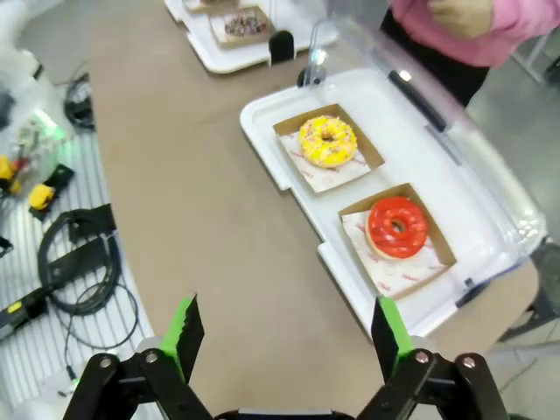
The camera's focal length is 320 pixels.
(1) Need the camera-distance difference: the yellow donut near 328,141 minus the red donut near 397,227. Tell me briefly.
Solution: About 0.071 m.
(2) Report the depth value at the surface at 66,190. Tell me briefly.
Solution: Around 0.650 m.
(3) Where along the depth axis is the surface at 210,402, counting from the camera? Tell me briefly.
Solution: It's 0.359 m away.
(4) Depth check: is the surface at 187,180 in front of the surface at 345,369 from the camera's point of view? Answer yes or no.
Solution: no
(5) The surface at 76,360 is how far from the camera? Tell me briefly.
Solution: Depth: 0.484 m.
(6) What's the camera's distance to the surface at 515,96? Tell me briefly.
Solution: Roughly 1.925 m from the viewpoint.
